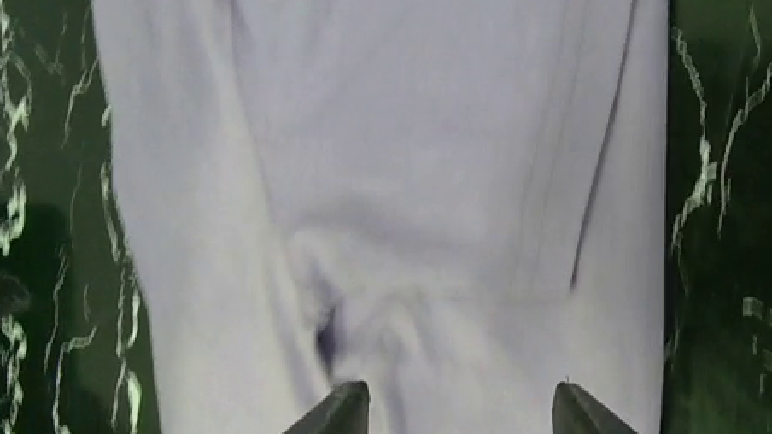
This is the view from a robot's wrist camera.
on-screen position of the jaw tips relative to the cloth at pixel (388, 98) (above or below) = below
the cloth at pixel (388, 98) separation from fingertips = 5 inches
